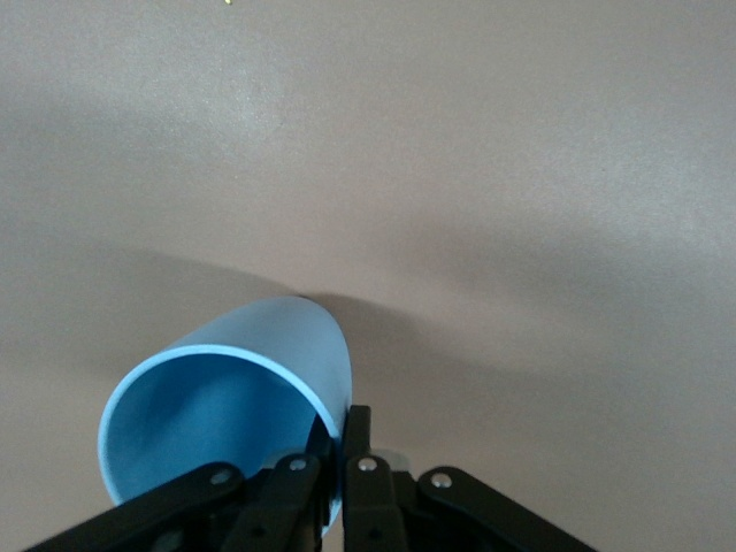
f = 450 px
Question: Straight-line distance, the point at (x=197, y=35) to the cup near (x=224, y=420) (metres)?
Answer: 0.180 meters

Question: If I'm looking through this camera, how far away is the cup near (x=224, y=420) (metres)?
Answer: 0.184 meters

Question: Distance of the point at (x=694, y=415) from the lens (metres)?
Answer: 0.252 meters

